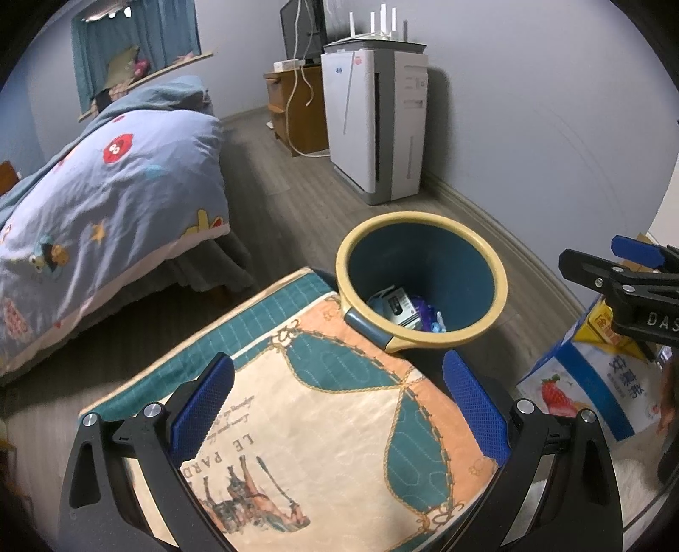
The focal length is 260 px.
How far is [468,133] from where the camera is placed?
2.214 ft

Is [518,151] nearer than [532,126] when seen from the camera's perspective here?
No

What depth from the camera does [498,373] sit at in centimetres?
49.5

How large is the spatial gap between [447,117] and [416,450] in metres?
0.937

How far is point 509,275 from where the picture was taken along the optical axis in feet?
2.237

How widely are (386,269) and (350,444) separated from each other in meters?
0.346

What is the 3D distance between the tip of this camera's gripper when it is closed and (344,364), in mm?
189

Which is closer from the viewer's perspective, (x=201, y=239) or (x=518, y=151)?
(x=201, y=239)

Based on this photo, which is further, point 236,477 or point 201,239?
point 201,239

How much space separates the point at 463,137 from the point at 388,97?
11.11 inches

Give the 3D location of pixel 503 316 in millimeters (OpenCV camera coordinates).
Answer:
(433, 93, 593)

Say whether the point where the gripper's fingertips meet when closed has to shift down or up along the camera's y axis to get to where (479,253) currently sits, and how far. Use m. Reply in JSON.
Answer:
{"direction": "up", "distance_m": 0.080}

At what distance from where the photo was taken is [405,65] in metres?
0.580

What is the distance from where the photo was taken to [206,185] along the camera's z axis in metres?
0.375

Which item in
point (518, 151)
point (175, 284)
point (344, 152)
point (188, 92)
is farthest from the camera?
point (344, 152)

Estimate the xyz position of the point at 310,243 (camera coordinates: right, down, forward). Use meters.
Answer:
(-0.094, -0.116, 0.817)

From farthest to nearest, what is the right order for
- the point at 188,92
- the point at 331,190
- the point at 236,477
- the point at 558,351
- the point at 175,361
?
1. the point at 331,190
2. the point at 188,92
3. the point at 558,351
4. the point at 175,361
5. the point at 236,477

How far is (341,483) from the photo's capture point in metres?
0.215

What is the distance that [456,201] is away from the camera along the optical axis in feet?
2.824

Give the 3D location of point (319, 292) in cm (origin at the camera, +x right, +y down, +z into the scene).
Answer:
(-3.0, 1.7, 37.8)

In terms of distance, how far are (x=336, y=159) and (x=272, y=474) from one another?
44.23 inches

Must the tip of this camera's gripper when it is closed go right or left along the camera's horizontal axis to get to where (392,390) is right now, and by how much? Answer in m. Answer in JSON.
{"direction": "right", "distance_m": 0.061}

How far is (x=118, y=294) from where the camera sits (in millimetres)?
454

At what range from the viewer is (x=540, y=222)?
0.566m

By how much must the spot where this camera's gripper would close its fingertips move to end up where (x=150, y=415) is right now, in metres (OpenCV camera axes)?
(-0.061, 0.009, -0.071)

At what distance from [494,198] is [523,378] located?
0.550 m

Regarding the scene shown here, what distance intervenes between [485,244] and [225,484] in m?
0.510
